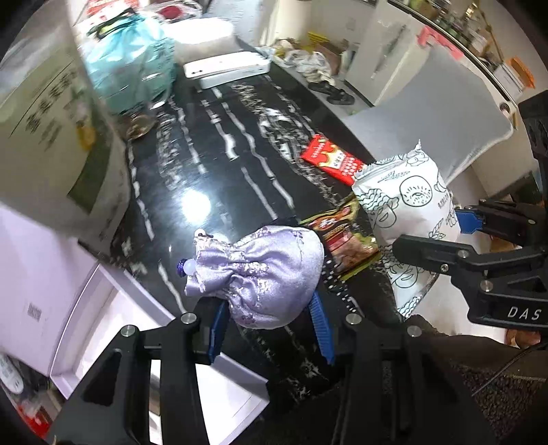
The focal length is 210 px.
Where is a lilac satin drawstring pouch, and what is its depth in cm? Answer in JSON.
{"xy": [267, 275], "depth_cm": 8.9}
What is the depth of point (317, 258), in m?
0.096
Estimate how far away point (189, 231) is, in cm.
26.3
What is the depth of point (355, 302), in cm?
24.9
